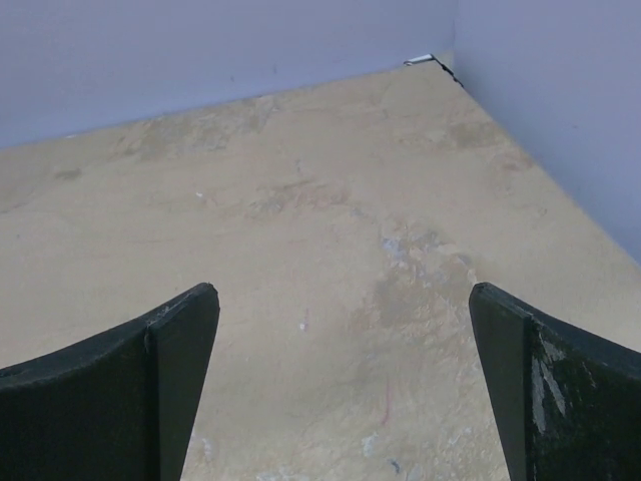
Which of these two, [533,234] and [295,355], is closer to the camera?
[295,355]

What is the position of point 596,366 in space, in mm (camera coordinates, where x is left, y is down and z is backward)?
(-50, 23, -74)

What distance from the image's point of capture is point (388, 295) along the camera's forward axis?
28.9 cm

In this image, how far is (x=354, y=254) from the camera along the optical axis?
31.7 centimetres

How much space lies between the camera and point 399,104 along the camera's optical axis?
0.445 metres

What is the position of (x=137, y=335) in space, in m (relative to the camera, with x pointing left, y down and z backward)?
(0.040, 0.021, -0.098)

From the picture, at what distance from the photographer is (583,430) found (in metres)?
0.076

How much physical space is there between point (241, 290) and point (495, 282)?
0.174 metres

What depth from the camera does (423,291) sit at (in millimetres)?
289

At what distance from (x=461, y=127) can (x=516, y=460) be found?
35.6 cm

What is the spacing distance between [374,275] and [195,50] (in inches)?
12.60

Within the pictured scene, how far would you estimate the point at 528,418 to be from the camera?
100 millimetres

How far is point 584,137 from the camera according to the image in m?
0.349

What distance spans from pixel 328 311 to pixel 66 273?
198 millimetres

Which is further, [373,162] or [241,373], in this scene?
[373,162]

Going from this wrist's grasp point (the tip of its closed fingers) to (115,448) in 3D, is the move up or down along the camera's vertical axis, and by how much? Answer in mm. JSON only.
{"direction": "down", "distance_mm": 23}

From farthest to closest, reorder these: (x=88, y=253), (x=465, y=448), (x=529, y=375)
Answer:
(x=88, y=253) → (x=465, y=448) → (x=529, y=375)

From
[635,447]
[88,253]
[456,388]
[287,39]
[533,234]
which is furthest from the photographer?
[287,39]

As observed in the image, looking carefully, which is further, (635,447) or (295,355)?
(295,355)

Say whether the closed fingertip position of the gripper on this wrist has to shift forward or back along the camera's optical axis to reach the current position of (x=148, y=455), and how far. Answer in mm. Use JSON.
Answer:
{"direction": "back", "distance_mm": 49}

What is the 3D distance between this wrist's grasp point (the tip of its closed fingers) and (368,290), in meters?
0.148

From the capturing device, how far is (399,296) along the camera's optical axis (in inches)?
11.36

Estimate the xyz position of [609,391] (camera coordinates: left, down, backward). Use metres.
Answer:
(-0.048, 0.025, -0.068)

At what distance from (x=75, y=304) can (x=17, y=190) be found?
161mm

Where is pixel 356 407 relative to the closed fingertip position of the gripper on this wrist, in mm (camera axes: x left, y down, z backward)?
(-12, 76, -92)

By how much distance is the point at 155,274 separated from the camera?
322mm

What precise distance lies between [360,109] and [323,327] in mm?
254
